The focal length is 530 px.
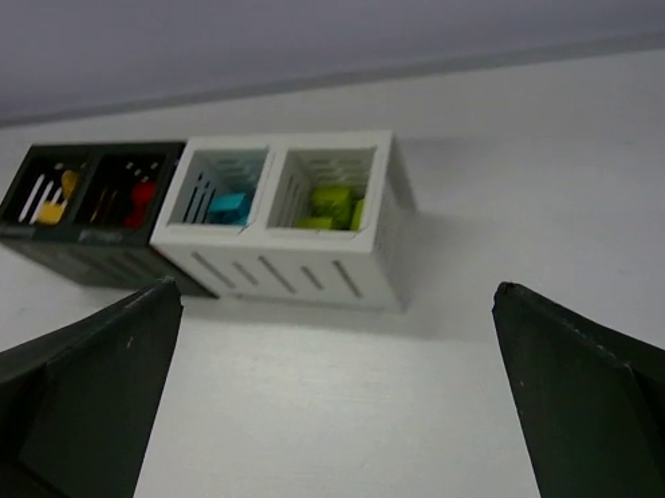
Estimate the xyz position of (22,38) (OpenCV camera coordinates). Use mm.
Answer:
(-397, -270, 655)

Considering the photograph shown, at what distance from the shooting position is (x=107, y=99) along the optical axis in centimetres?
74.8

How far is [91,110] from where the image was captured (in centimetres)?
75.3

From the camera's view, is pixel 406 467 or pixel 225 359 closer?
pixel 406 467

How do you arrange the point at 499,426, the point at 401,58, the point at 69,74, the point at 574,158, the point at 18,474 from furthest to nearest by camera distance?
1. the point at 69,74
2. the point at 401,58
3. the point at 574,158
4. the point at 499,426
5. the point at 18,474

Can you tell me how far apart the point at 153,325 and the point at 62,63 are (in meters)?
0.70

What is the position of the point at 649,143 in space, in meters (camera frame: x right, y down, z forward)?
(0.292, -0.097, 0.476)

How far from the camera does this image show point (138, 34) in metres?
0.62

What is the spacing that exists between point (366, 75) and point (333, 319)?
0.30 m

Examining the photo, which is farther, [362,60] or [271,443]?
[362,60]

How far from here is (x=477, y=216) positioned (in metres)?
0.49

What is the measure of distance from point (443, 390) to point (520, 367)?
32.6 centimetres

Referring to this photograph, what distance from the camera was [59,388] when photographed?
9.0 cm

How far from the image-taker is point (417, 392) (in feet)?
1.46

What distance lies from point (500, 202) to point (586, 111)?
13.0 centimetres

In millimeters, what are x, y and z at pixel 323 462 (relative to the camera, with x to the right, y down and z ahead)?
(-7, 175, 442)

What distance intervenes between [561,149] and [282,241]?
292 millimetres

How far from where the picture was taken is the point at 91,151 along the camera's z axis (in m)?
0.50

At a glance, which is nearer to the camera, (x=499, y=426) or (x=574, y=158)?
(x=499, y=426)

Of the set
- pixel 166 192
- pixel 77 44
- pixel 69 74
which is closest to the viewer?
pixel 166 192

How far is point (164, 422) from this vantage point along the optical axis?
0.50 m

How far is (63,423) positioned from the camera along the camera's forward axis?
3.60 inches

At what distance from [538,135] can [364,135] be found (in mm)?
205
